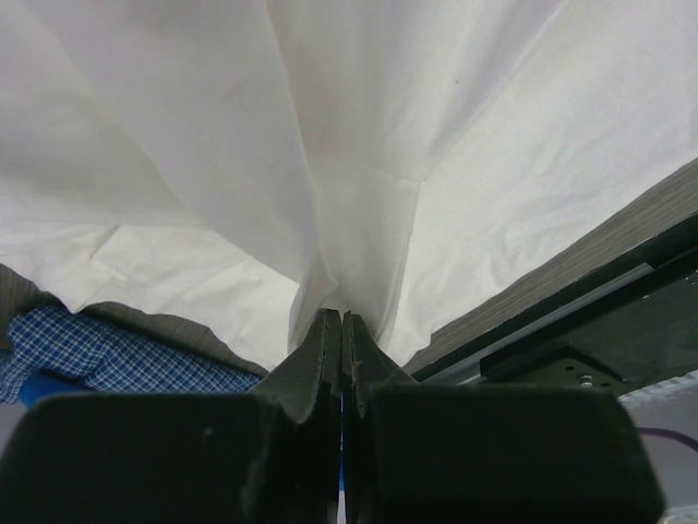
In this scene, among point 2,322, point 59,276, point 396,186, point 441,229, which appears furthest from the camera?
point 2,322

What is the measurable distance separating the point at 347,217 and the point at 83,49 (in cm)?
11.4

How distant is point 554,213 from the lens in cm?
19.7

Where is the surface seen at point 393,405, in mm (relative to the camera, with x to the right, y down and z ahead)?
(3, 11, 33)

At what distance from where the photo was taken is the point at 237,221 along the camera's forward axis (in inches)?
7.82

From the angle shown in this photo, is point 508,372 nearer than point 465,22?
No

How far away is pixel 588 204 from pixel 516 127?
0.054m

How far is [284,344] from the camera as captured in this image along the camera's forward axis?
30.1 centimetres

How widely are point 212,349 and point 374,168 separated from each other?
0.230 meters

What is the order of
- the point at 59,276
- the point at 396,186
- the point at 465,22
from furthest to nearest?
the point at 59,276 → the point at 396,186 → the point at 465,22

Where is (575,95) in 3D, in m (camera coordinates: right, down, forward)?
(0.084, -0.063, 0.158)

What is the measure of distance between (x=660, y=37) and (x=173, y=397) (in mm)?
182

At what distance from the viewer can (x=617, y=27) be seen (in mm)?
141

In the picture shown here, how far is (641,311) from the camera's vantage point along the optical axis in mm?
263

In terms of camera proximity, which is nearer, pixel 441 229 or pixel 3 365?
pixel 441 229

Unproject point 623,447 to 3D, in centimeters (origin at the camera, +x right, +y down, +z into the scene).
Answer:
(2.0, 1.4, 3.1)

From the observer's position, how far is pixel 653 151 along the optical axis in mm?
172

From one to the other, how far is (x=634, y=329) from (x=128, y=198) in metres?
0.308

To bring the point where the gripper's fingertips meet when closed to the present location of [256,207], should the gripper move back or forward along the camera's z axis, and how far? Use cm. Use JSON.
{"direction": "forward", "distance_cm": 4.5}

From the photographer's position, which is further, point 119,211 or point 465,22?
point 119,211

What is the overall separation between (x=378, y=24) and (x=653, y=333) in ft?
0.869

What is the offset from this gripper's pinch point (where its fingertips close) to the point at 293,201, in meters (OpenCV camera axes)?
(-0.021, -0.046, 0.040)

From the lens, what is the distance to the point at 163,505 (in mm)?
29

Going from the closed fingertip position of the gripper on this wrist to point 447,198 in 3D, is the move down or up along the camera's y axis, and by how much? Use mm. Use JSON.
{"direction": "up", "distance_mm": 49}

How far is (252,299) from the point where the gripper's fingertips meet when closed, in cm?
13.0

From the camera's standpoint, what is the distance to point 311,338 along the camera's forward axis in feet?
0.359

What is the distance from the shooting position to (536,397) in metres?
0.034
